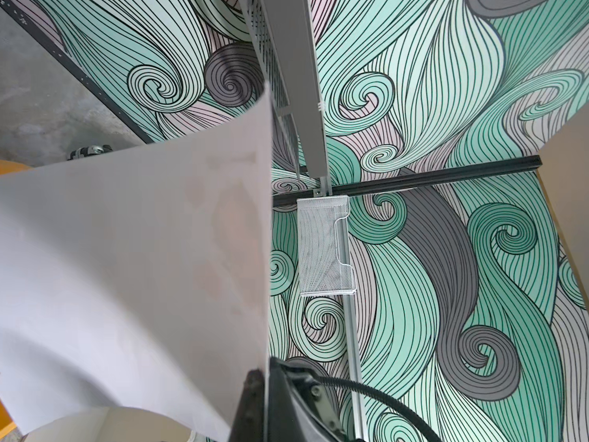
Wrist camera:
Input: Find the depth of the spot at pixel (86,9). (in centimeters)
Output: 37.4
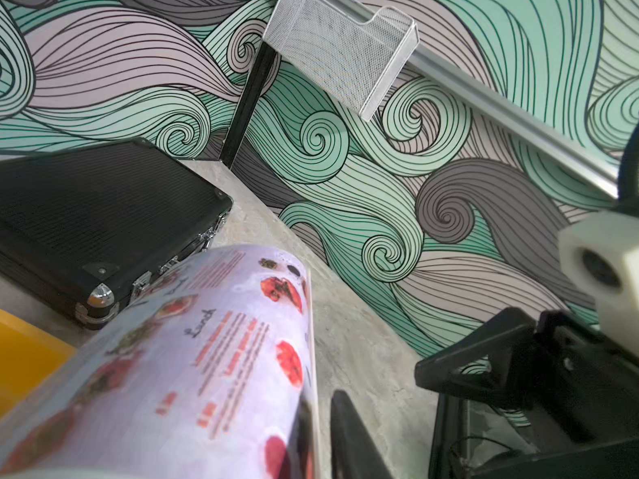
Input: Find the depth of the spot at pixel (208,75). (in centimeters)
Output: 58.1
